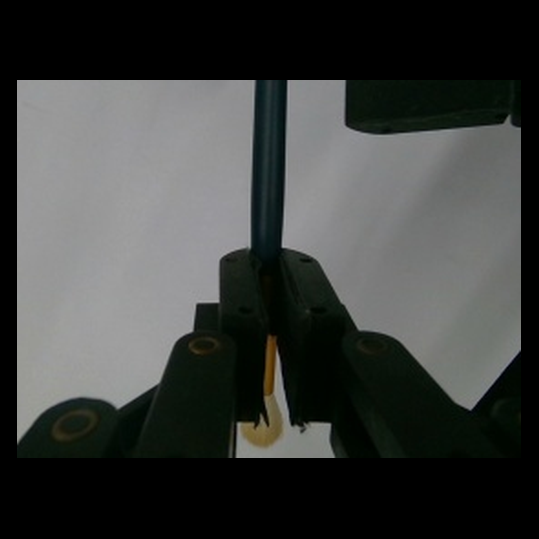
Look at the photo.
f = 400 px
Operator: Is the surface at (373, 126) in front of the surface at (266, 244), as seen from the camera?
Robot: no
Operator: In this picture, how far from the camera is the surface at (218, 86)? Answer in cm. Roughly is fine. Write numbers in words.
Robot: twenty-five centimetres
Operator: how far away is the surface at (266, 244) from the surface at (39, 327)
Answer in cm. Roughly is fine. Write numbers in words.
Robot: twenty-seven centimetres
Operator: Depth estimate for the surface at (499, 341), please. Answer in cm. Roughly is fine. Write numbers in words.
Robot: twenty-eight centimetres
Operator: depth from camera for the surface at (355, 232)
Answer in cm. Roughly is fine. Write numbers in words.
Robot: twenty-seven centimetres
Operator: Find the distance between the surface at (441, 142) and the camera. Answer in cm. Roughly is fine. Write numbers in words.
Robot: twenty-six centimetres
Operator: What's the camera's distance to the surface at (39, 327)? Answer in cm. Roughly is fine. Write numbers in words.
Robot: twenty-nine centimetres
